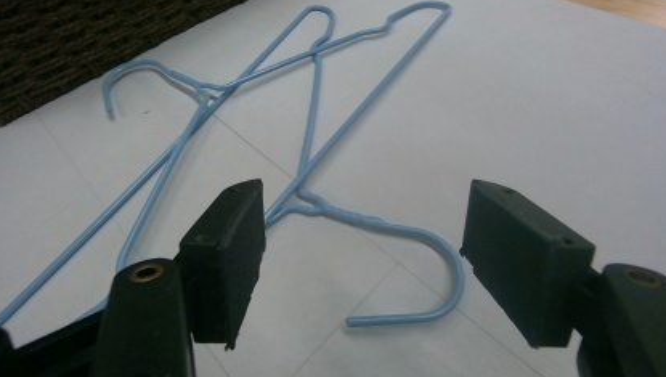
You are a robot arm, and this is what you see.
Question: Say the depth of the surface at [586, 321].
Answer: It's roughly 0.067 m from the lens.

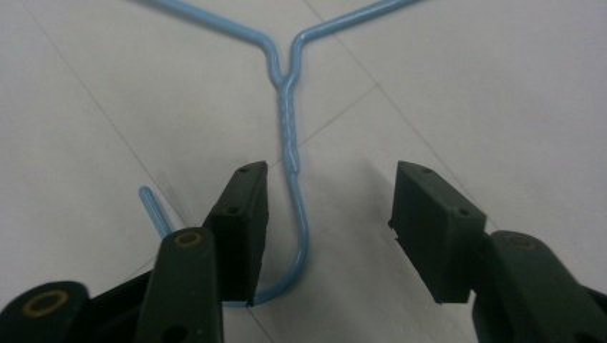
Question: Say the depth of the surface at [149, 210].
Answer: It's roughly 0.122 m from the lens.

